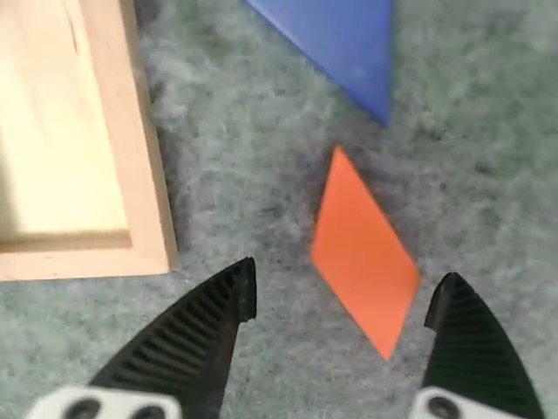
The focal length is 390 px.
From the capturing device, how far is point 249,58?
0.104m

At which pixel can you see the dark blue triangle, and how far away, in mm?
[336,35], 93 mm

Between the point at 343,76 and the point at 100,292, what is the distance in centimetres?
10.4

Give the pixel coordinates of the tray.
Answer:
[131, 132]

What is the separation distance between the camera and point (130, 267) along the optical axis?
0.386 feet

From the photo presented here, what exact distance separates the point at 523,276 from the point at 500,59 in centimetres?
6.9

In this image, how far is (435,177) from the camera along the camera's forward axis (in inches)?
4.57

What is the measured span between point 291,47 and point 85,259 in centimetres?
8.5

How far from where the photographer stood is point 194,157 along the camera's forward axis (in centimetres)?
11.4

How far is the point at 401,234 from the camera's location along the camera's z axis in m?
0.123

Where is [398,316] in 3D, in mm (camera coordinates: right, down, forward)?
(35, 34, 125)

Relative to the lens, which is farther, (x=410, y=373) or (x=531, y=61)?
(x=410, y=373)

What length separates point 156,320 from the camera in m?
0.095

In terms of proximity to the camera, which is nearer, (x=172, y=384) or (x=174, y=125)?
(x=172, y=384)

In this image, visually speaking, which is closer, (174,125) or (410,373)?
(174,125)

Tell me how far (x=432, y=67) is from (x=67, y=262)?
0.117 meters

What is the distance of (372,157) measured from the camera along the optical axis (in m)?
0.114

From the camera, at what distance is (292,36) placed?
0.094 metres

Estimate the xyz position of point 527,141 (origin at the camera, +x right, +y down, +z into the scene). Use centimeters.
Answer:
(6.8, -1.9, 11.2)
